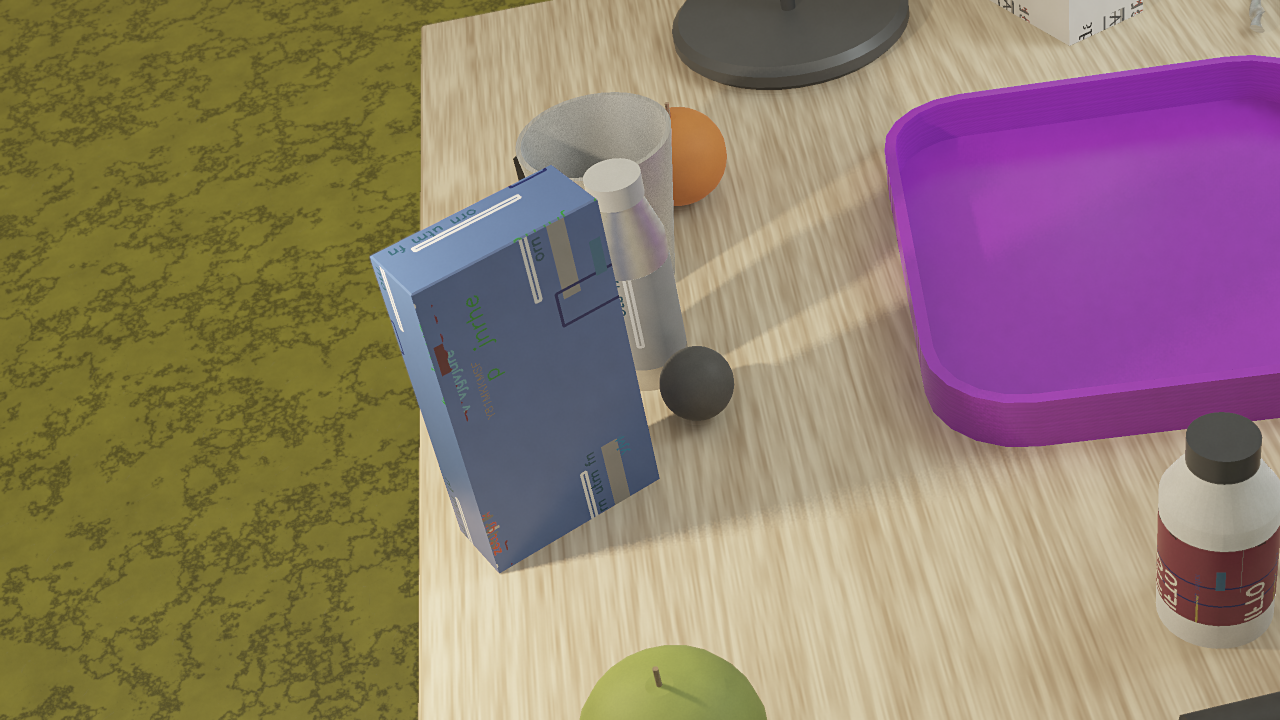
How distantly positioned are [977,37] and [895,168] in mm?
201

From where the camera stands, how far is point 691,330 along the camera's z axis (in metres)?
1.010

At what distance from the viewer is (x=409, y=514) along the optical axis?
6.575 feet

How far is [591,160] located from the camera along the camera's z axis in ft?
3.442

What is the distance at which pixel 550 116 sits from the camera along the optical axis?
1.026m

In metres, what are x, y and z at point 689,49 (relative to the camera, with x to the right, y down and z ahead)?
(0.034, -0.213, 1.217)

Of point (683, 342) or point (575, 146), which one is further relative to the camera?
point (575, 146)

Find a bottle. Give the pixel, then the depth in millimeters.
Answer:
(639, 267), 923 millimeters

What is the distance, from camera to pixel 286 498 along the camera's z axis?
81.10 inches

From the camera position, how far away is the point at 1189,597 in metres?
0.766

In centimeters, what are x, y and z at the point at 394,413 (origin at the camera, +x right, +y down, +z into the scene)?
(-29.7, 6.5, 214.5)

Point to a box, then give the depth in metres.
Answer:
(521,363), 0.829 metres

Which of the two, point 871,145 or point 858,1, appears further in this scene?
point 858,1

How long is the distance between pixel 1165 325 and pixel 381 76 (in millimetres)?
2011

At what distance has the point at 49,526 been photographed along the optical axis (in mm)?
2093

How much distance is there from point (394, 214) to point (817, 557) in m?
1.700

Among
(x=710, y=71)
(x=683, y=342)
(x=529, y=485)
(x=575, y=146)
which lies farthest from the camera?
(x=710, y=71)

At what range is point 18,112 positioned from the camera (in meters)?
2.894

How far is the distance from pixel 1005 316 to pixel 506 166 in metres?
0.368
